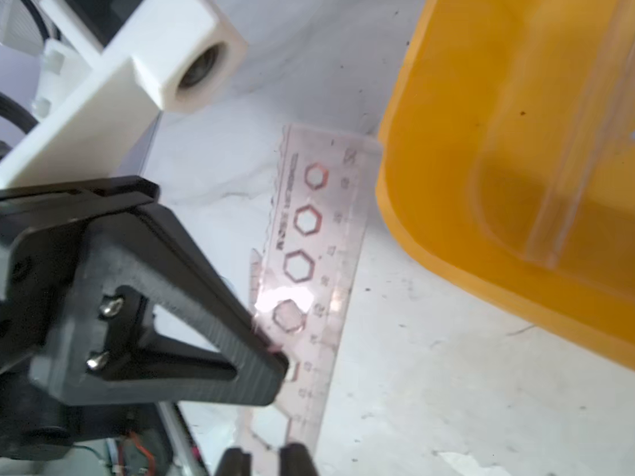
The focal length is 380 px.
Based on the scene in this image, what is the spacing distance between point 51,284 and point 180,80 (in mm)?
73

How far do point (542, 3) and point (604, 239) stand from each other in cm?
10.8

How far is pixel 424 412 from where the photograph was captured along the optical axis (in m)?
0.208

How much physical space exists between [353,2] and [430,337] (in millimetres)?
227

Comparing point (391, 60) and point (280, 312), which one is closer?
point (280, 312)

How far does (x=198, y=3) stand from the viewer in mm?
104

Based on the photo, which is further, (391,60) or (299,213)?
(391,60)

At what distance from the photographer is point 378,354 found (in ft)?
0.756

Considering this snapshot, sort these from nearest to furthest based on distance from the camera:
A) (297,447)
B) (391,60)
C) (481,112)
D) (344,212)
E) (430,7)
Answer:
(297,447), (344,212), (430,7), (481,112), (391,60)

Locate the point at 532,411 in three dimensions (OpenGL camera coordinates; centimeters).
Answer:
(9.0, -7.0, -17.9)

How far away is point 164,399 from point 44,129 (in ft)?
0.306

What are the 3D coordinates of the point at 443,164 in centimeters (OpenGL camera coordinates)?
(5.6, 3.1, -19.0)

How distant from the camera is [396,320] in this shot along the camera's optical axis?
0.227 metres

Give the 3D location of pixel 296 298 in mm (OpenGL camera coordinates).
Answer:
(-8, -20, -134)

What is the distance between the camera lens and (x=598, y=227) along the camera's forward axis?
17.1cm

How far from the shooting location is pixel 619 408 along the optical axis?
16.2 cm

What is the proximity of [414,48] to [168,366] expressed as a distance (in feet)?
0.505

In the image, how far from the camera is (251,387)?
0.132 meters

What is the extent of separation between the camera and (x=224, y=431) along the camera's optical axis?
0.310m

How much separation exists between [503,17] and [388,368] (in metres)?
0.172

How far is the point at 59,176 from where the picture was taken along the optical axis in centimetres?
12.4

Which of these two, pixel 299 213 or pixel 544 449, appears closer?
pixel 299 213

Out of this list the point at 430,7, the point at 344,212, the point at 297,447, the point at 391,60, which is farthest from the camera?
the point at 391,60
